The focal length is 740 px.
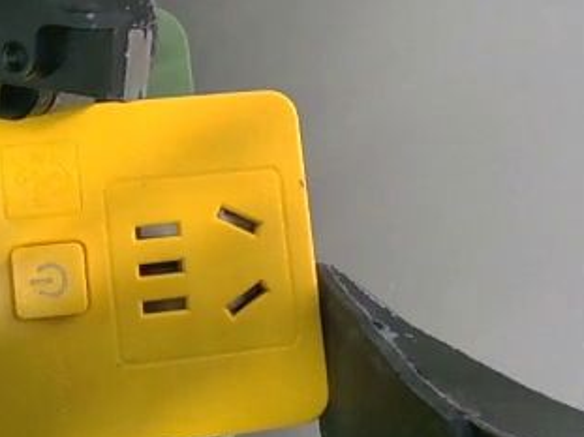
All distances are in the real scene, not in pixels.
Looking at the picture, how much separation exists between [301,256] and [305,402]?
2.4 centimetres

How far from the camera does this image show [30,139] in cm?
11.6

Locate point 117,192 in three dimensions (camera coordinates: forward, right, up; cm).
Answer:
(11.9, -2.9, 0.4)

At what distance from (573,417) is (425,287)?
0.503 feet

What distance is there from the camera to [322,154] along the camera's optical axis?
0.753 ft

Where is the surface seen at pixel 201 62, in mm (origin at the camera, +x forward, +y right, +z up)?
(220, -27, 47)

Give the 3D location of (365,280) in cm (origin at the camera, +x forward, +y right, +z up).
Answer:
(23.1, 2.1, -1.9)

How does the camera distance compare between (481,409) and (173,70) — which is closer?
(481,409)

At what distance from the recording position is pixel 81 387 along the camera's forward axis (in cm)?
11.7

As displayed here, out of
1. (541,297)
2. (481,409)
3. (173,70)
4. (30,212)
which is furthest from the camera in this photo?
(541,297)

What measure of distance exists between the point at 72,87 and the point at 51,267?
1.49 inches

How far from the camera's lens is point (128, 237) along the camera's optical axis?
119 millimetres

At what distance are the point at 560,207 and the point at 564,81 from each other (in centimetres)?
4.2

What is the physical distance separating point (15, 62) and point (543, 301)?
8.05 inches

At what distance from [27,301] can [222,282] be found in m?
0.032

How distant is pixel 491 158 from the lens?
0.809 feet

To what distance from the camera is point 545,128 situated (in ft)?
0.831

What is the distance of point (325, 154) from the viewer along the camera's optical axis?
230 millimetres

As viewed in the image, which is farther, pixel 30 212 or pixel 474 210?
pixel 474 210

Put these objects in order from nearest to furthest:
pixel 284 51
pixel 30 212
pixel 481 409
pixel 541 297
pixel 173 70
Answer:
pixel 481 409, pixel 30 212, pixel 173 70, pixel 284 51, pixel 541 297

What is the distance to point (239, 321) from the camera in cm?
12.3

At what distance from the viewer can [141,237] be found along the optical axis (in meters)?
0.120

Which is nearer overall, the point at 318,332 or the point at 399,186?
the point at 318,332
